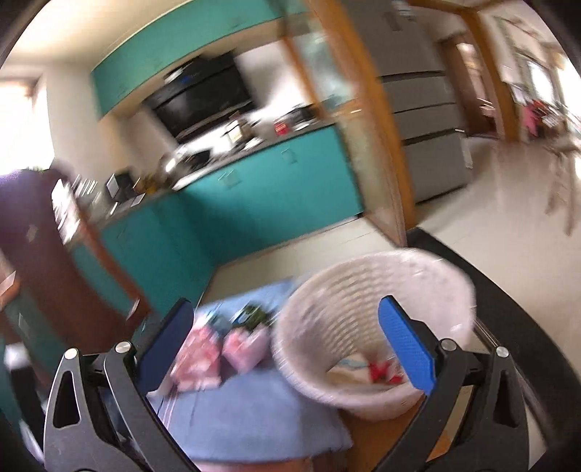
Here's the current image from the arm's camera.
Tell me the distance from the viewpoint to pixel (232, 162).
From the viewpoint of this photo, pixel (232, 162) is 149 centimeters away.

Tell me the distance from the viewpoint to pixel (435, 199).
From the viewpoint of this photo, pixel (435, 199) is 147 centimeters away.

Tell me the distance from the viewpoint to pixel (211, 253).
From the viewpoint of this photo, pixel (211, 253) is 174 centimeters away.

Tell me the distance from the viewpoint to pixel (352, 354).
From the viewpoint of this photo, pixel (352, 354) is 41 centimeters away.

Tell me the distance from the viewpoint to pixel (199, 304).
From the viewpoint of this photo, pixel (199, 304) is 138 centimeters away.

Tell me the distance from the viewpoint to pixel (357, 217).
From the viewpoint of this photo, pixel (357, 217) is 171 centimeters away.

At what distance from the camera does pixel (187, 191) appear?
The z-distance from the camera to pixel (187, 191) is 154 centimeters.

